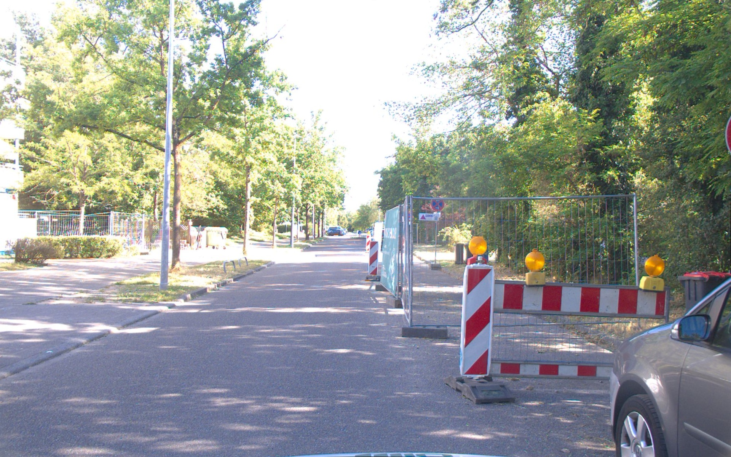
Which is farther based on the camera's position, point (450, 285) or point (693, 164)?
point (450, 285)

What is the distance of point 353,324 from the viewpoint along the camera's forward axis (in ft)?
33.5

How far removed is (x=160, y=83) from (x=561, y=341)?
12.8 metres

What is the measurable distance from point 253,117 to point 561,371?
1081 inches

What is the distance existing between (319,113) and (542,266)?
6298 cm

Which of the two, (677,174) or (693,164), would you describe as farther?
(677,174)

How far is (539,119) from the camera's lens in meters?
17.1

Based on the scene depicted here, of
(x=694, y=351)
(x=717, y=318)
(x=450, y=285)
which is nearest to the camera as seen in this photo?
(x=717, y=318)

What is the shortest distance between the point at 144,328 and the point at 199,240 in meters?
30.6

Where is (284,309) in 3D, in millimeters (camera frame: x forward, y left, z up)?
(12102, 1713, -1590)

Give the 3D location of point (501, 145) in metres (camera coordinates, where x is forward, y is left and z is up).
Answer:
(17.44, -3.69, 2.14)

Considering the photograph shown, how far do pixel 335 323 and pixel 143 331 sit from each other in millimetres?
3053

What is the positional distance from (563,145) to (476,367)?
28.4 feet

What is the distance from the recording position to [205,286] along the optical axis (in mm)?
16120

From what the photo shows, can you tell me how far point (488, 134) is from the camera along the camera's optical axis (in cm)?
1918

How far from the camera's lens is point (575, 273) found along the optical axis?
50.1ft

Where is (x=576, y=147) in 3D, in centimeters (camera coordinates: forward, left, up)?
(1310, -438, 158)

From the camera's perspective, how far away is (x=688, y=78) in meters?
6.58

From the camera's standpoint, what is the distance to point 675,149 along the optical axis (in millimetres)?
10412

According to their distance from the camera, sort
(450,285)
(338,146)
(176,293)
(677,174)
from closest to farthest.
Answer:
(677,174) → (176,293) → (450,285) → (338,146)

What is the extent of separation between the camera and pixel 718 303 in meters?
3.06

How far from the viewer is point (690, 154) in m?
8.48
